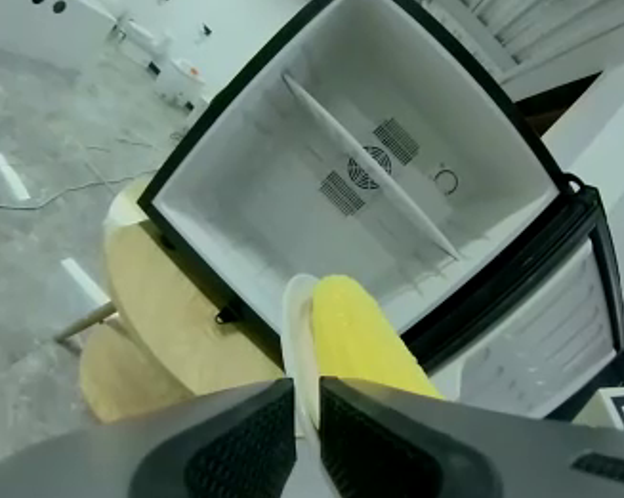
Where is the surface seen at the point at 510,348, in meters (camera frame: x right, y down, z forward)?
(0.284, 0.143, 0.360)

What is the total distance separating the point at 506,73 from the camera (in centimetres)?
202.0

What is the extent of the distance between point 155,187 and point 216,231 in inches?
4.71

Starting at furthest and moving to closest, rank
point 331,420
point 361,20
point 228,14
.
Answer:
1. point 228,14
2. point 361,20
3. point 331,420

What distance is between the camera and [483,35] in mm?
2047

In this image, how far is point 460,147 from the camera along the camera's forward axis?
1.548 ft

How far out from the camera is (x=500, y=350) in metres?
0.359

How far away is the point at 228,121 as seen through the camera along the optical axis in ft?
1.157

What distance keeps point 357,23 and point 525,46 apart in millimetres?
2636

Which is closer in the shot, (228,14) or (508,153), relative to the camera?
(508,153)

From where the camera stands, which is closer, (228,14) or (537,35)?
(537,35)

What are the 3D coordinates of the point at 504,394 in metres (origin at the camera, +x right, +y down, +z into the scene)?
(0.322, 0.243, 0.406)

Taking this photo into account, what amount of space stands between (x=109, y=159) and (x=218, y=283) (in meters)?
1.757

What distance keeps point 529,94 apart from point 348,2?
2630mm

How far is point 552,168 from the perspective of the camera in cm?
30.9

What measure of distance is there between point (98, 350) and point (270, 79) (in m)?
0.719

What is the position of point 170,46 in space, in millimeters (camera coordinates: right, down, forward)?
(-2045, -2959, 3400)

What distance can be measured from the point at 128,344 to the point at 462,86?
0.903 metres

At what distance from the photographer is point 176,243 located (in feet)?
1.284

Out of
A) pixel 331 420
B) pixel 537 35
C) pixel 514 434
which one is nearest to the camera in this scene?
pixel 514 434

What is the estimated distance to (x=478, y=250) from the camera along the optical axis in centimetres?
36.8

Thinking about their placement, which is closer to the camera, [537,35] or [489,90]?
[489,90]

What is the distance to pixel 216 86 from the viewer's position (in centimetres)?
353.4
